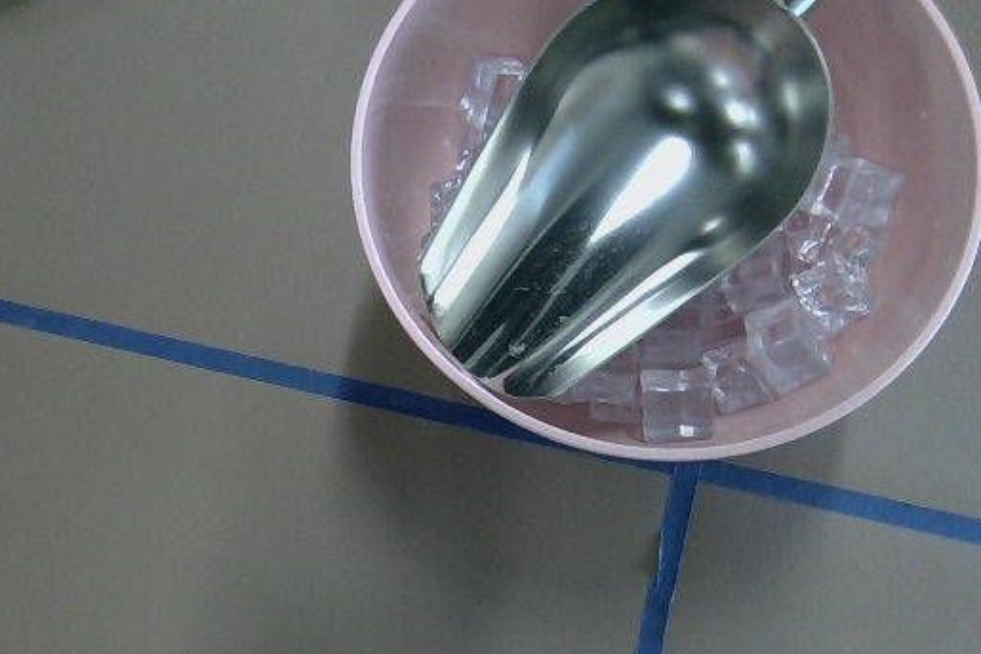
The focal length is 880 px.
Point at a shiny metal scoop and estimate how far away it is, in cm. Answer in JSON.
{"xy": [656, 145], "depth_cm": 29.6}
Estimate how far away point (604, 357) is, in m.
0.30
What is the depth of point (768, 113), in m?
0.28
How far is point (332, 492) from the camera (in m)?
0.37
